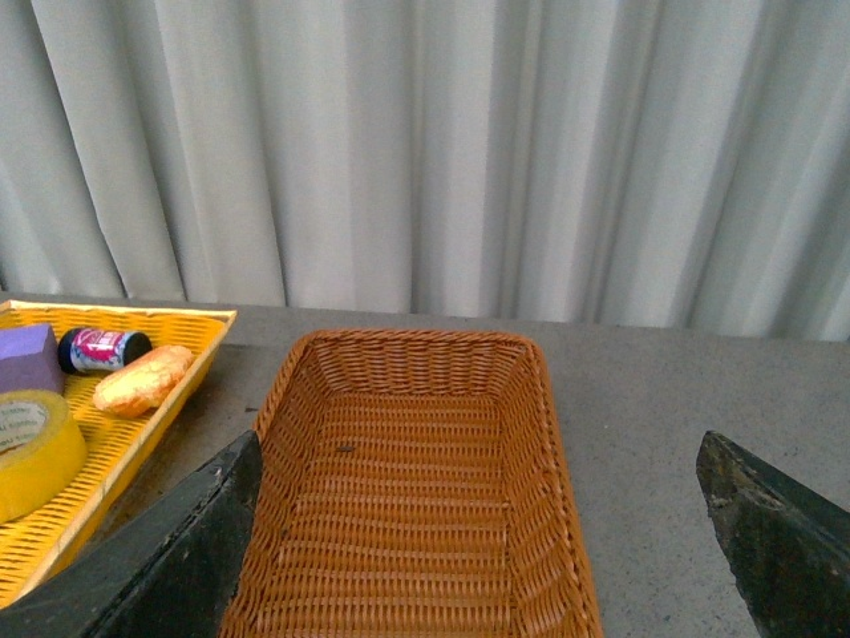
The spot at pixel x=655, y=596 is 0.000 m above the work surface.
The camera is 0.341 m above the work surface.
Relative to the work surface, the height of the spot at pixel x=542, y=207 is 0.146 m.
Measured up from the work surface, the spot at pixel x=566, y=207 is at 0.153 m.
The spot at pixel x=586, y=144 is 0.229 m above the work surface.
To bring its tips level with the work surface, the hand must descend 0.272 m.
